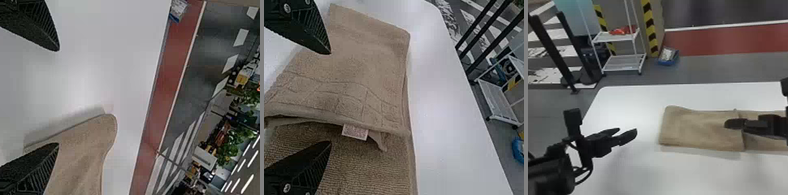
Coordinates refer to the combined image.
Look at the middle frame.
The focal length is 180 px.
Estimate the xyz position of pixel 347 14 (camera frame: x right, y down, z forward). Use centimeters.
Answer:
(-9.2, -16.7, 35.5)

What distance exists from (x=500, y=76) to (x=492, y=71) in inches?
9.44

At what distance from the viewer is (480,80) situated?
2.036 metres

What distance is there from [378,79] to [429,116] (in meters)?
0.107

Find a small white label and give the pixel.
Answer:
(355, 132)

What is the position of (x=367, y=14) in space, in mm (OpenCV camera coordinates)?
(-64, -204, 431)

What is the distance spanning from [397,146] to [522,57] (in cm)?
237.3

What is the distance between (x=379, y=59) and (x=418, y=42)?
0.178 metres

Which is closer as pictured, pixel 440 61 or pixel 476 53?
pixel 440 61

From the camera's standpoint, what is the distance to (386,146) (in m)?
0.226

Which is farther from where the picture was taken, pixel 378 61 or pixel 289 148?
pixel 378 61

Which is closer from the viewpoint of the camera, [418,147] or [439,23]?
[418,147]

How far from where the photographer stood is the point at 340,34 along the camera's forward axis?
319 millimetres

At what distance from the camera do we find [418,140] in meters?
0.261

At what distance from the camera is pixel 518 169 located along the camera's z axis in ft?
4.920

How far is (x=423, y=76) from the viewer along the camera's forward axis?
0.364 m

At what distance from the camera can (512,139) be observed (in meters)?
1.729

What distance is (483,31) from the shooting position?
2.098 metres
